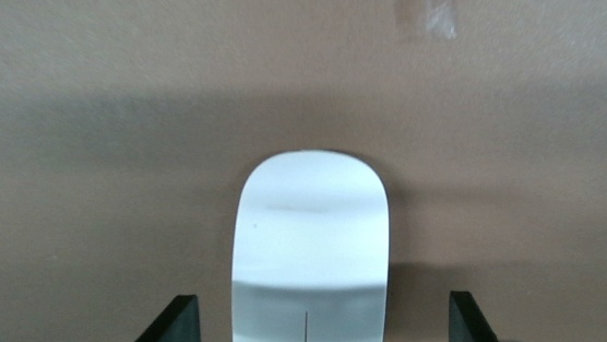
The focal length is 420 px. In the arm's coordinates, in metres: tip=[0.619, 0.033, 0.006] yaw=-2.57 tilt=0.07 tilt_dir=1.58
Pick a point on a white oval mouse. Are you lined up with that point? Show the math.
White oval mouse: at (311, 280)
Where the gripper would land: (326, 301)
Offset right in the image ≈ -0.004 m
Offset up in the image ≈ 0.010 m
Image right, in the arm's axes = (cos(yaw), sin(yaw)) = (cos(-2.57), sin(-2.57)) = (-0.841, -0.541)
Image up, in the arm's axes = (-sin(yaw), cos(yaw)) = (0.541, -0.841)
Move = offset right * image right + offset up * image up = -0.004 * (-0.841, -0.541) + 0.010 * (0.541, -0.841) = (0.009, -0.006) m
New position = tip + move = (0.619, 0.033) + (0.009, -0.006) = (0.628, 0.027) m
Length of the move = sqrt(0.009^2 + (-0.006)^2) = 0.011 m
Lined up (within 0.02 m)? 0.011 < 0.02, so yes
